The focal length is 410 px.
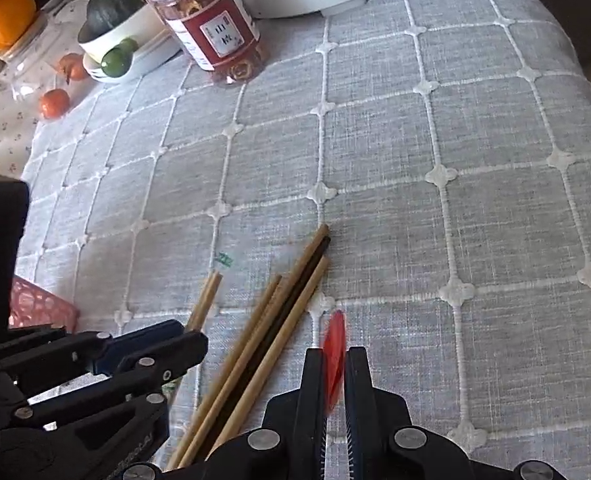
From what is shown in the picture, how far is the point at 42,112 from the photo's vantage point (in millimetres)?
450

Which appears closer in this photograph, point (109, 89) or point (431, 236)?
point (431, 236)

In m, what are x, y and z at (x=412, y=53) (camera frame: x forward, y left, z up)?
(0.266, -0.083, 0.138)

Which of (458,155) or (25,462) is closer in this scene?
(25,462)

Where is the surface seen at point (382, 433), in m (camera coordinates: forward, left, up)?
(0.079, -0.018, -0.042)

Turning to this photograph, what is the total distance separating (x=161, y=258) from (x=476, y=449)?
0.226 m

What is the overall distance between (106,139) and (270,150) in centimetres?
20.7

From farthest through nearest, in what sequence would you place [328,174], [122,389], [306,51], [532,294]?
[306,51]
[328,174]
[532,294]
[122,389]

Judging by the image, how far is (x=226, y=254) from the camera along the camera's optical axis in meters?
0.251

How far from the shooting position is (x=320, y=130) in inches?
10.40

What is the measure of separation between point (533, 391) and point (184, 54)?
0.426 metres

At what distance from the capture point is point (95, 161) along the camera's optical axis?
0.365m

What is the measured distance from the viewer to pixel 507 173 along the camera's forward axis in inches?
7.84

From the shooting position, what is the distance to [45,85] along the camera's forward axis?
0.438 metres

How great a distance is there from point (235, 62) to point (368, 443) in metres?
0.303

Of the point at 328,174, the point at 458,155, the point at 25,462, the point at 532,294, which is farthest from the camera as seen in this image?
the point at 328,174

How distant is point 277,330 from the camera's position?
210mm

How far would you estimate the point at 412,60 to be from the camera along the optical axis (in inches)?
10.34

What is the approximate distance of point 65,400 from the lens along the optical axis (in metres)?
0.117

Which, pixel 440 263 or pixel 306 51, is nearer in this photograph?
pixel 440 263

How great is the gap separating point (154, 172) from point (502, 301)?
270mm

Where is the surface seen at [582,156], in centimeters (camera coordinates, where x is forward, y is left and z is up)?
(18.3, -15.9, 4.9)

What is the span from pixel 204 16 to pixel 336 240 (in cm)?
19.3
